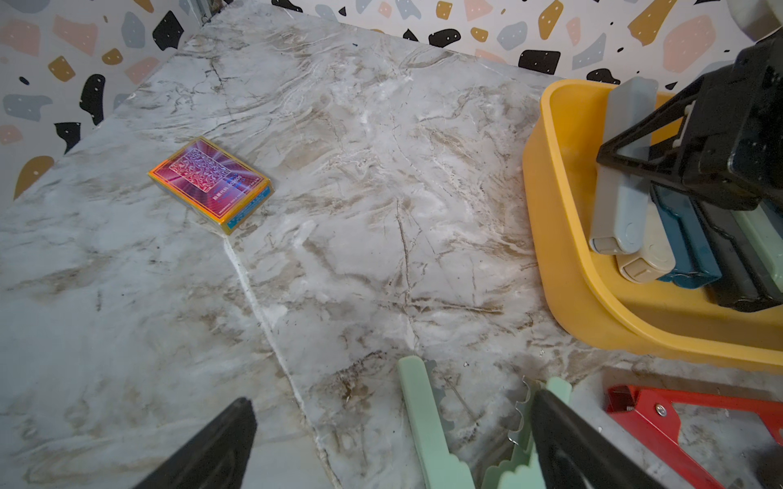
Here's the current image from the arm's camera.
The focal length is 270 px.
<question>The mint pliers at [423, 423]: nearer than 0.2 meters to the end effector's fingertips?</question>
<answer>yep</answer>
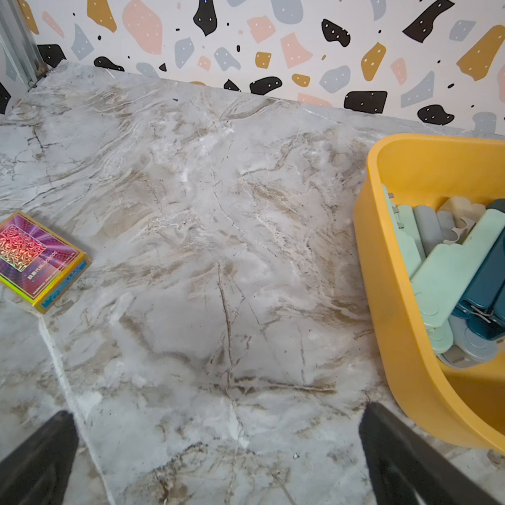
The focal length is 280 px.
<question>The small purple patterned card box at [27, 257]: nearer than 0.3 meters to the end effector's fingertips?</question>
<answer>yep</answer>
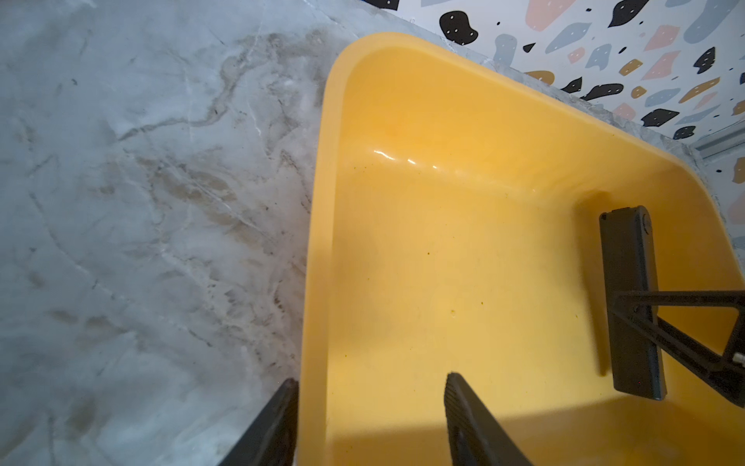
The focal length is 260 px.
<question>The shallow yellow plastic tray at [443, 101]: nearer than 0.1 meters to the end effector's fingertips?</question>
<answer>nope</answer>
